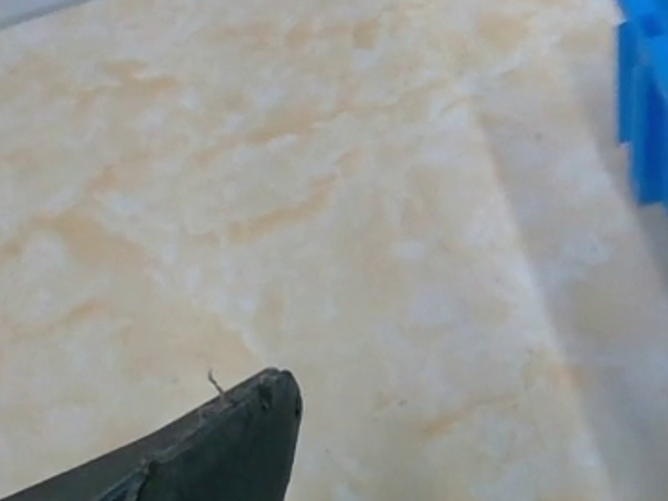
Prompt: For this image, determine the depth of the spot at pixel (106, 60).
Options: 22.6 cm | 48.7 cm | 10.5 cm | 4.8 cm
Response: 48.7 cm

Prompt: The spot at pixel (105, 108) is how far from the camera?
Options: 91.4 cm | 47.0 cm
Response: 47.0 cm

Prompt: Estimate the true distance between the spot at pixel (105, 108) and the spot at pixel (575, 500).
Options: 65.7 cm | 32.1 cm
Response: 32.1 cm

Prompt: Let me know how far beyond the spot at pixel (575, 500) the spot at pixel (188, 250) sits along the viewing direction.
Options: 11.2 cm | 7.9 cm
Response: 11.2 cm

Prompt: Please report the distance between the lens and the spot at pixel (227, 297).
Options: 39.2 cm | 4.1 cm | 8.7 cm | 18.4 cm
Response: 39.2 cm

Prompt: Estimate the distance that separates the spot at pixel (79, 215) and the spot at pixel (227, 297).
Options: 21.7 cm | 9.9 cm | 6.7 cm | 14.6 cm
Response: 9.9 cm

